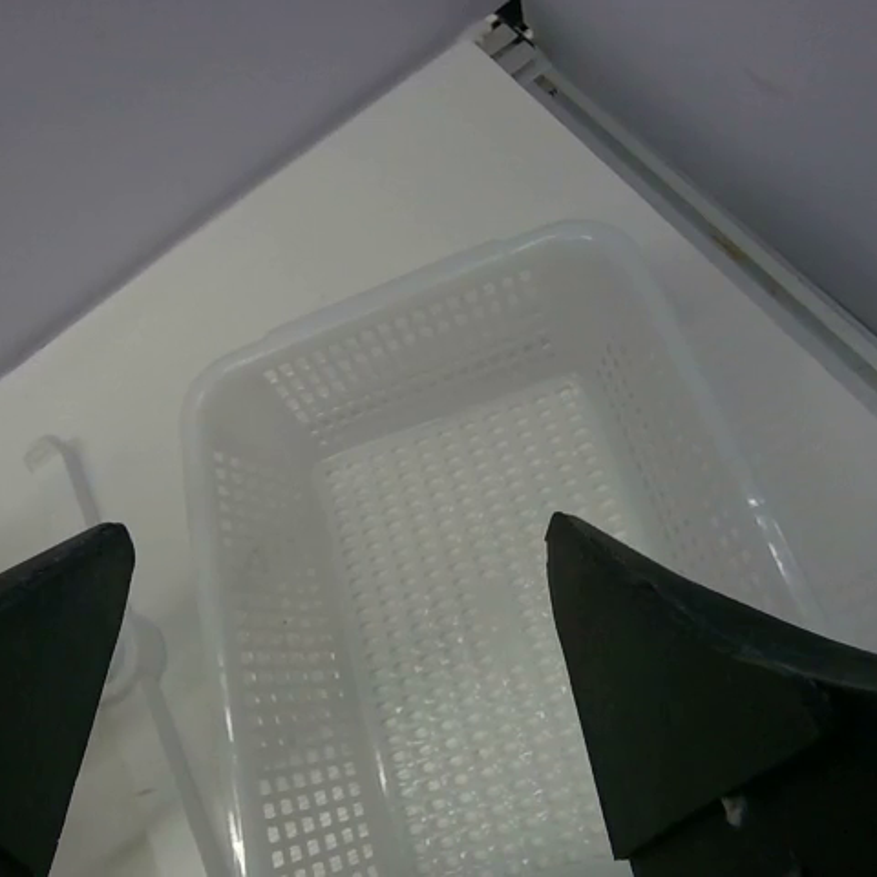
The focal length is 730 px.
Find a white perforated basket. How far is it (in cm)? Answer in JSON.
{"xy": [388, 452], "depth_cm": 47.3}
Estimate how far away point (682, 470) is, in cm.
34.8
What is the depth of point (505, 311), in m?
0.407
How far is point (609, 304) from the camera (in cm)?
37.7
